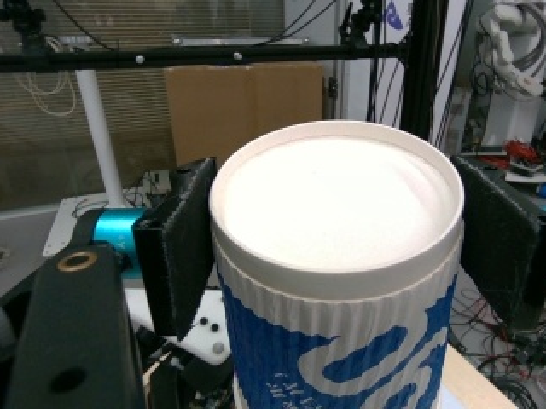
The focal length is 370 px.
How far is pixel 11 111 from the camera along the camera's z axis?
2.113m

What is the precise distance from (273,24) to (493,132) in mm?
1768

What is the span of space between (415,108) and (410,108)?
17mm

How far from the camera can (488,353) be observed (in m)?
1.275

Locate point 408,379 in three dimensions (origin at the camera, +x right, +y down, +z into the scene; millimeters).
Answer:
(32, 41, 84)

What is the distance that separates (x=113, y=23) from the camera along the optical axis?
2.014 metres

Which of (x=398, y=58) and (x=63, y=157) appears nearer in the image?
(x=398, y=58)

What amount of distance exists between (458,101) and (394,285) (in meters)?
2.942

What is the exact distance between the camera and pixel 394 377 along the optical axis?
82 mm

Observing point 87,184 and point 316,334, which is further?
point 87,184

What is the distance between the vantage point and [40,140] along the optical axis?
2.219 m

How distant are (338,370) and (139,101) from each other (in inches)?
91.11

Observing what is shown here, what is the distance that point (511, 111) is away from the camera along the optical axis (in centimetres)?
247.8

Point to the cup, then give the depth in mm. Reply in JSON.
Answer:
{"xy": [338, 196], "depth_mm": 90}

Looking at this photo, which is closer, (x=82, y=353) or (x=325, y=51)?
(x=82, y=353)

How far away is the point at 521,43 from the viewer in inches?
90.99

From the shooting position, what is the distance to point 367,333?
74 millimetres

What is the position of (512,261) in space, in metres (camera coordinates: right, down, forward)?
(0.051, 0.012, 0.074)
